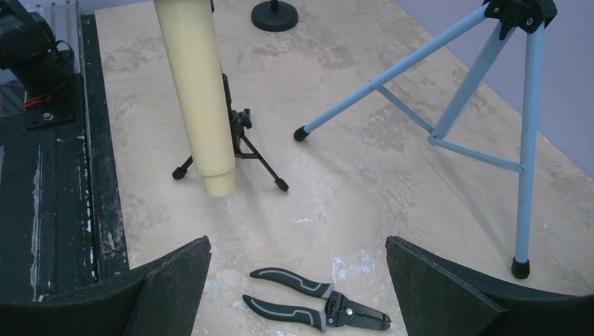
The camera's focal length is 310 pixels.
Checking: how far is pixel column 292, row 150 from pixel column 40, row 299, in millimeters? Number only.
374

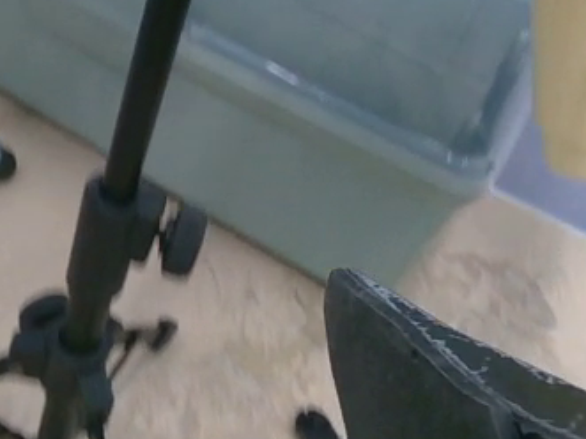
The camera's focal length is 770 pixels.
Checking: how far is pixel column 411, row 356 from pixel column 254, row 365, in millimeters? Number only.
293

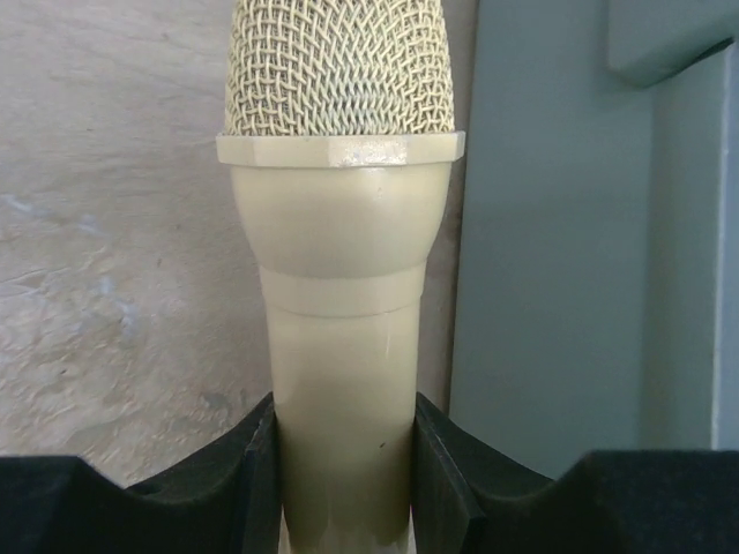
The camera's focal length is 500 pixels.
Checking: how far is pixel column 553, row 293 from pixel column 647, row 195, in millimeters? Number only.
38

